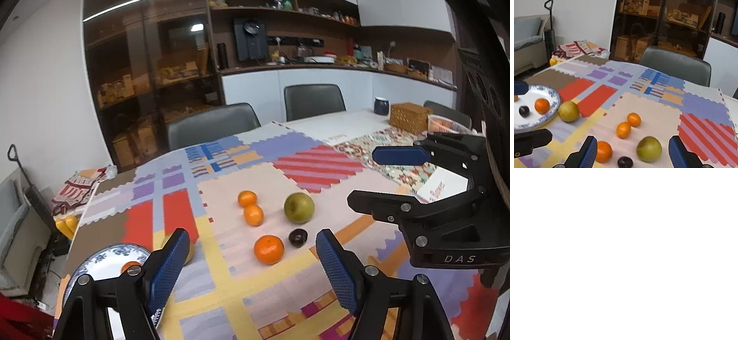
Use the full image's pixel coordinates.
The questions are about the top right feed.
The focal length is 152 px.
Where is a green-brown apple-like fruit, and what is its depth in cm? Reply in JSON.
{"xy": [648, 148], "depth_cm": 25.6}
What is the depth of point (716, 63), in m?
1.01
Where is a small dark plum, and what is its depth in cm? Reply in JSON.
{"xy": [625, 163], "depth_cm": 24.3}
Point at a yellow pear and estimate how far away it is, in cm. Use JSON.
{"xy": [568, 111], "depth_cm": 30.8}
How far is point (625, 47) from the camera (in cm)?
139.4
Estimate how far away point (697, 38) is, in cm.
114.0
